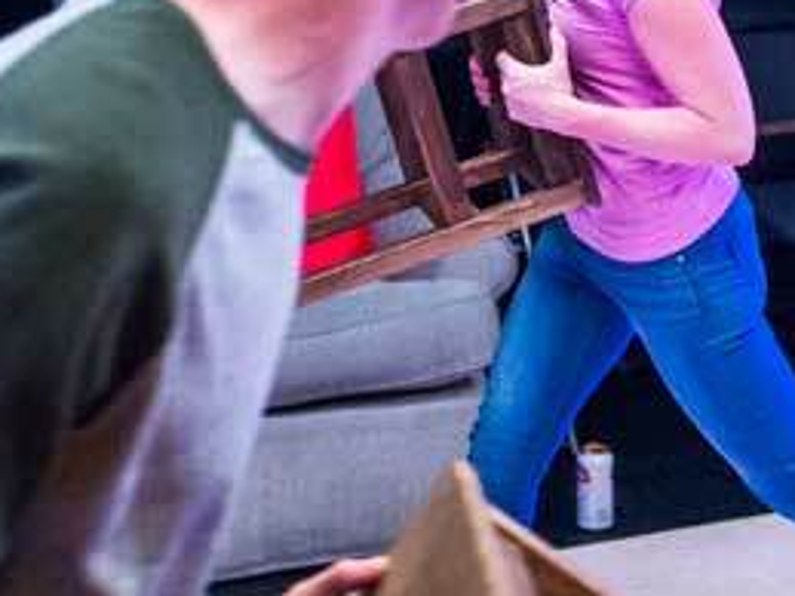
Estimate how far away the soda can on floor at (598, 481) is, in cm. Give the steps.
Opposite edges: (595, 441), (596, 533)
True span: about 17.4 cm
Apparent span = sqrt((596 - 595)^2 + (533 - 441)^2) = 92 px
Focal length: about 2190 px
Depth = focal length * true span / apparent span = 2190 * 17.4 / 92 = 414.2 cm
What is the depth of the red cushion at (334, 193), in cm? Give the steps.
Opposite edges: (340, 113), (340, 266)
True span: about 29.5 cm
Apparent span = 266 - 113 = 153 px
Depth = focal length * true span / apparent span = 2190 * 29.5 / 153 = 422.3 cm
